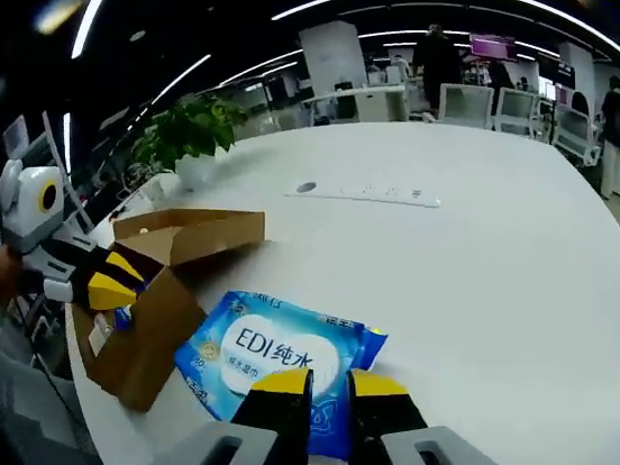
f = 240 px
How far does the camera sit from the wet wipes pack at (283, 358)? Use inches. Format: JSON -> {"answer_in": 6.5}
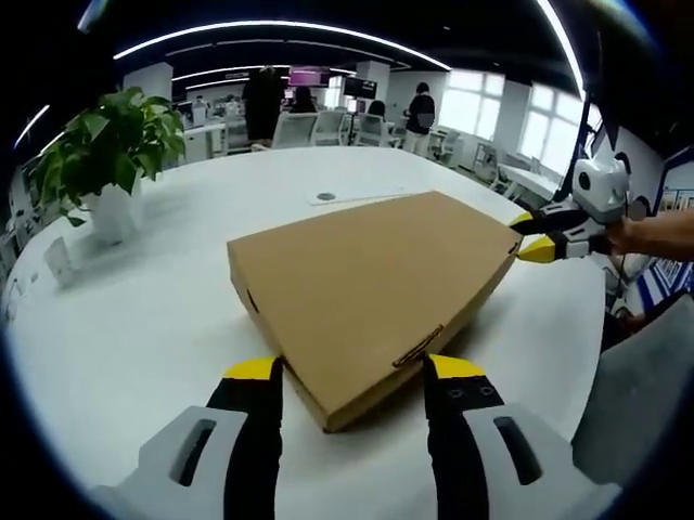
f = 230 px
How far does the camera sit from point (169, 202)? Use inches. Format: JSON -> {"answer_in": 16.7}
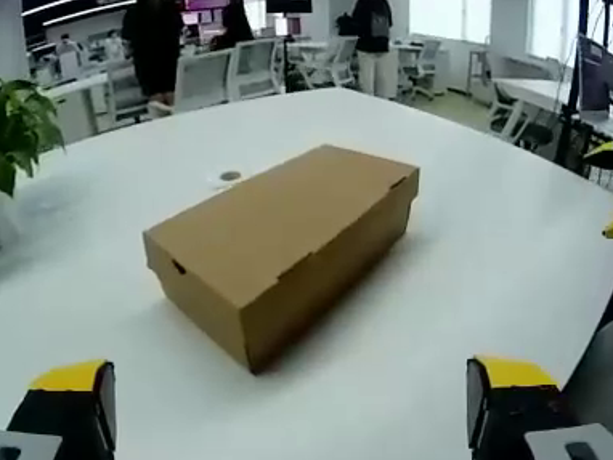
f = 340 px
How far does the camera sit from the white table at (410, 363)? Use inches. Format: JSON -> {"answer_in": 11.4}
